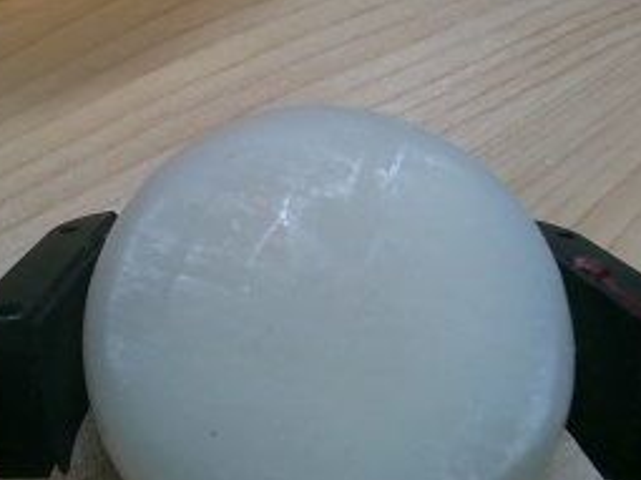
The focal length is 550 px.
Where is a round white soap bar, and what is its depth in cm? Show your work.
Location: (330, 330)
Edge pixels: (86, 314), (566, 314)
Size in the image = 566 - 86 = 480 px
Physical size: about 6.3 cm
Distance from the camera = focal length * physical size / size in the image = 550 * 6.3 / 480 = 7.2 cm
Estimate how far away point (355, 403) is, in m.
0.065
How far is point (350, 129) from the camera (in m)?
0.078
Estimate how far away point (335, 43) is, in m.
0.134
